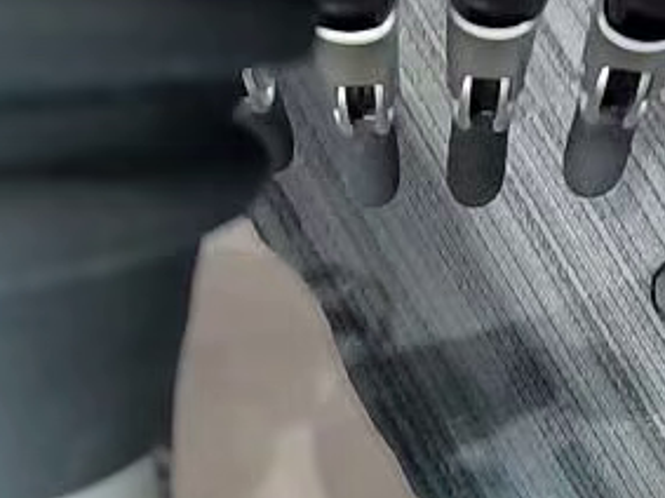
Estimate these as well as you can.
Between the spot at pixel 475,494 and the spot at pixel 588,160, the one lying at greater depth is the spot at pixel 475,494.
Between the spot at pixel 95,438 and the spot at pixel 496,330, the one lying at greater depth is the spot at pixel 496,330.
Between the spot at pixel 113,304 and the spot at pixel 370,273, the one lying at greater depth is the spot at pixel 370,273.
